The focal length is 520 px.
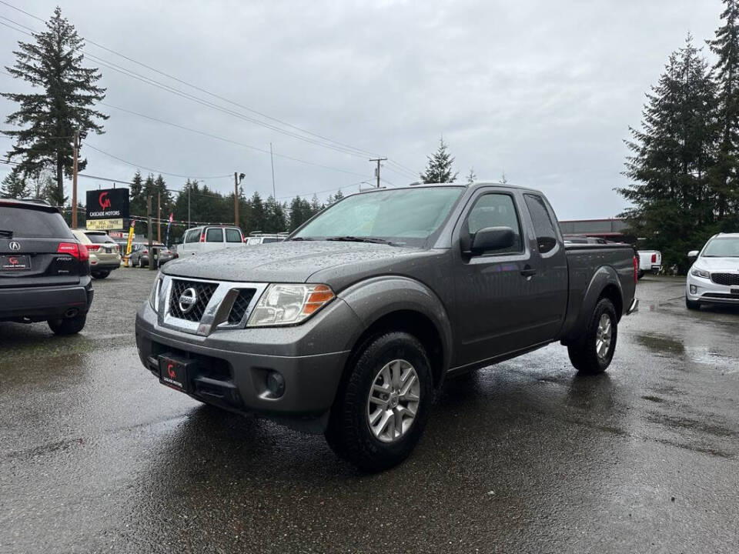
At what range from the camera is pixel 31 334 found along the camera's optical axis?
7.01 meters

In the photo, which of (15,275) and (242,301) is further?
(15,275)

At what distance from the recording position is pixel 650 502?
2652mm

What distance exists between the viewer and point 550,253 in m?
4.43

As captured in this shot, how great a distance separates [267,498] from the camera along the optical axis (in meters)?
2.63

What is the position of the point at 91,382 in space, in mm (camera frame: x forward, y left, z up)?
(4688, 2512, -955)

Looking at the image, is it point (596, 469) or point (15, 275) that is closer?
point (596, 469)

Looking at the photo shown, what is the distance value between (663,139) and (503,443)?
3183 cm

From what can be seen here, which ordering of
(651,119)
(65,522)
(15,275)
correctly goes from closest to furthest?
(65,522), (15,275), (651,119)

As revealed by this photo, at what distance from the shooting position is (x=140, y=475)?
285cm

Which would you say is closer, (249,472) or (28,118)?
(249,472)

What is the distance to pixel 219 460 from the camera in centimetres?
306

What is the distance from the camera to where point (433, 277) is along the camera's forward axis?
10.7ft

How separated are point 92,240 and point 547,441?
1666 centimetres

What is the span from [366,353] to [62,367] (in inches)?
156

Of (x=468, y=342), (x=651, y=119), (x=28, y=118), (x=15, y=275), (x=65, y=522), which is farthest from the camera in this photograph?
(x=28, y=118)

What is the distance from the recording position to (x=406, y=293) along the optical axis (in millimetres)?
3000

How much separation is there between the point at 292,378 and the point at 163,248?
1172 inches

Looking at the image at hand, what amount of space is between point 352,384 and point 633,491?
5.25ft

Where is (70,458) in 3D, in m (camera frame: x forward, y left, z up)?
(3.05, 1.76, -1.07)

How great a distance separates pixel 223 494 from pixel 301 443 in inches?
30.2

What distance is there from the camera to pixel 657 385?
502 centimetres

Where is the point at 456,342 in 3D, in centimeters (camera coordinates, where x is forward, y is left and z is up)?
(346, -58, -44)
